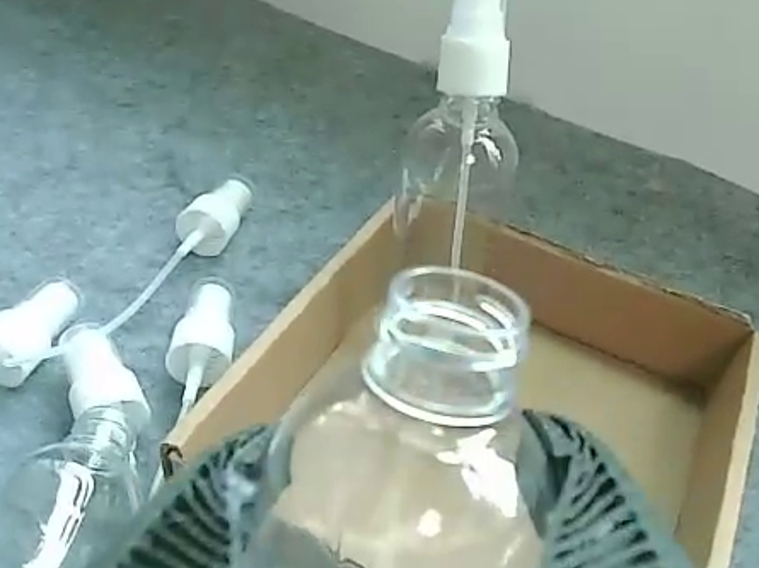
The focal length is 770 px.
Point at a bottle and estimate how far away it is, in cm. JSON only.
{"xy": [389, 556], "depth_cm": 10.1}
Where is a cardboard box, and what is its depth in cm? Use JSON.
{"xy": [637, 360], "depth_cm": 31.6}
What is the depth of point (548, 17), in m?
0.44
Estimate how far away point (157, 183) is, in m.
0.37
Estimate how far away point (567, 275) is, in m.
0.31
